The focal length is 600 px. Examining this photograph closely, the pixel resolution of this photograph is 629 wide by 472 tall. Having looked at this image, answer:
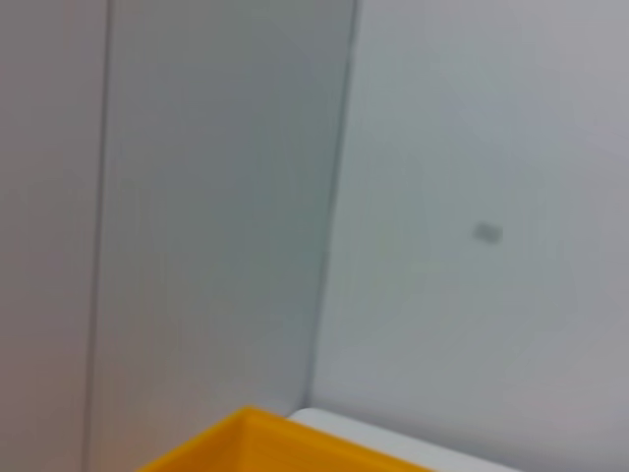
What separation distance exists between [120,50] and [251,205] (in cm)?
22.0

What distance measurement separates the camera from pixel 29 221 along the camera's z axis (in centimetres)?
35.6

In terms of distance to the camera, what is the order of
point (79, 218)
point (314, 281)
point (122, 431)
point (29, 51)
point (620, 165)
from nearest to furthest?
point (29, 51), point (79, 218), point (122, 431), point (620, 165), point (314, 281)

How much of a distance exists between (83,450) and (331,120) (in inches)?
17.86

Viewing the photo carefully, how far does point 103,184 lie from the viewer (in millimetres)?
403

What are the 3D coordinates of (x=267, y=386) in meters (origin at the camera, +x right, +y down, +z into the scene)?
(-0.047, 0.173, 0.697)

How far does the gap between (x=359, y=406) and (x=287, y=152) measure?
1.220ft

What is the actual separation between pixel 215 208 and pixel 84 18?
204 mm

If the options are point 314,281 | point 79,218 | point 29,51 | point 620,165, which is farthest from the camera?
point 314,281

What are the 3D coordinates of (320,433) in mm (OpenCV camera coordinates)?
(10, 155, 477)

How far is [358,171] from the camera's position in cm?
76.1

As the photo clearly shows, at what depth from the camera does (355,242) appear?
2.549 feet

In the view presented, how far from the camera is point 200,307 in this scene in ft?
1.76

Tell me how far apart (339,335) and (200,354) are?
29.2cm

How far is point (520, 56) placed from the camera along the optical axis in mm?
667

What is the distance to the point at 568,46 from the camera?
64.7 cm

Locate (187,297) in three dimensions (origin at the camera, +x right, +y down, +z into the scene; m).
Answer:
(-0.104, 0.051, 0.515)

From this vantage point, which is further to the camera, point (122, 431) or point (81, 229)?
point (122, 431)

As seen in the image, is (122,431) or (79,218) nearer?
(79,218)

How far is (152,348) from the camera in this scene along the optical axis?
1.590 ft

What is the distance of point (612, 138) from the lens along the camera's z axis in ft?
2.11

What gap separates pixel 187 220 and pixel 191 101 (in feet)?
0.32

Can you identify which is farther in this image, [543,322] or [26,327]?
[543,322]
